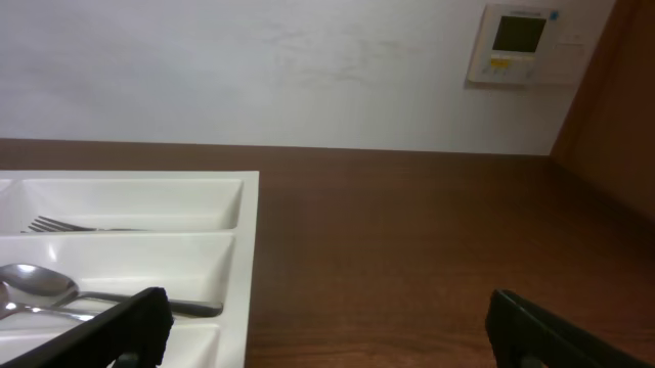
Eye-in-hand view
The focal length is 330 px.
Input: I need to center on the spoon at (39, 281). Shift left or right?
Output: Relative to the end effector, the spoon at (39, 281) falls on the left.
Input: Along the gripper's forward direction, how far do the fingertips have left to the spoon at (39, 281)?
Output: The spoon at (39, 281) lies ahead of the gripper tips, along the gripper axis, by 15.3 centimetres.
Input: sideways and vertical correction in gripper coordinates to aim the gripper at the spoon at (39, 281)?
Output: The sideways and vertical offset from the gripper's axis to the spoon at (39, 281) is 25.1 centimetres to the left and 12.8 centimetres down.
